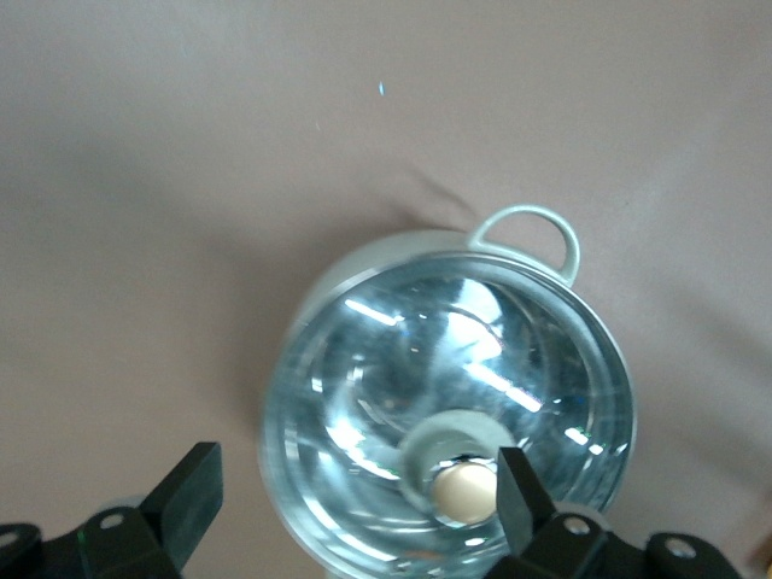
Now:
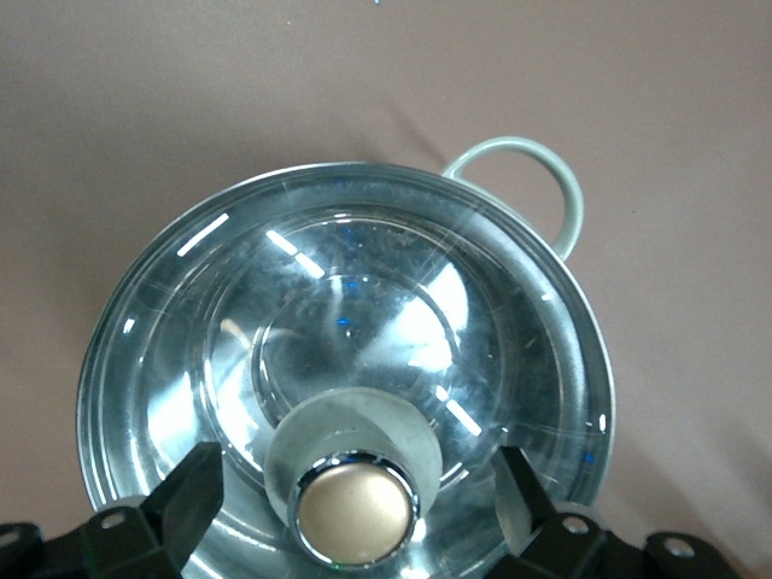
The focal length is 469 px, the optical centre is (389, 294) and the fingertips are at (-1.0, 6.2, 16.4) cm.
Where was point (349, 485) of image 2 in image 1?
[460, 477]
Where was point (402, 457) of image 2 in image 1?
[487, 451]
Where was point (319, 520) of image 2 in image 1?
[447, 502]
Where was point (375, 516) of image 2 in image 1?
[480, 493]
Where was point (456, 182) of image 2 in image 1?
[481, 249]
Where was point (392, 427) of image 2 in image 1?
[476, 432]
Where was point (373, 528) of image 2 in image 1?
[480, 500]
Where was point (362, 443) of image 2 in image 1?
[460, 448]
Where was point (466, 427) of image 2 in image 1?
[526, 408]
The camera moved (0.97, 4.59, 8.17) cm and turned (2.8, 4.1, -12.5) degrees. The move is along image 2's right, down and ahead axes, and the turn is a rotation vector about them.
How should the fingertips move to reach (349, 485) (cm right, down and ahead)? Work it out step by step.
In image 1: (460, 477)
Lens distortion: small
Corrected for the turn = (460, 477) rotated by (-2.8, -4.1, 12.5) degrees = (383, 510)
Shift in x = 383 - 349 = 34 px
Pixels from centre = 383 - 389 = -6 px
Depth = (focal length * move right - pixels from centre * move ahead) / shift = (469 * 0.97 - (-6) * 8.17) / 34 = (454.93 - (-49.02)) / 34 = 503.95 / 34 = 14.8 cm
Right of the camera = (x - centre x) * depth / focal length = (349 - 389) * 14.8 / 469 = -1.3 cm
Down from the camera = (y - centre y) * depth / focal length = (485 - 294) * 14.8 / 469 = 6.0 cm
Offset = (right, down, depth) - fingertips = (-1.3, 6.0, 14.8) - (-1.0, 6.2, 16.4) = (-0.3, -0.2, -1.6) cm
Is that point where the fingertips would close? yes
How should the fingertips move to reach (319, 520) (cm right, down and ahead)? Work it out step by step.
In image 1: (447, 502)
Lens distortion: small
Corrected for the turn = (447, 502) rotated by (-2.8, -4.1, 12.5) degrees = (365, 533)
Shift in x = 365 - 319 = 46 px
Pixels from centre = 365 - 389 = -24 px
Depth = (focal length * move right - pixels from centre * move ahead) / shift = (469 * 0.97 - (-24) * 8.17) / 46 = (454.93 - (-196.08)) / 46 = 651.01 / 46 = 14.2 cm
Right of the camera = (x - centre x) * depth / focal length = (319 - 389) * 14.2 / 469 = -2.1 cm
Down from the camera = (y - centre y) * depth / focal length = (520 - 294) * 14.2 / 469 = 6.8 cm
Offset = (right, down, depth) - fingertips = (-2.1, 6.8, 14.2) - (-1.0, 6.2, 16.4) = (-1.1, 0.6, -2.2) cm
Is that point where the fingertips would close? yes
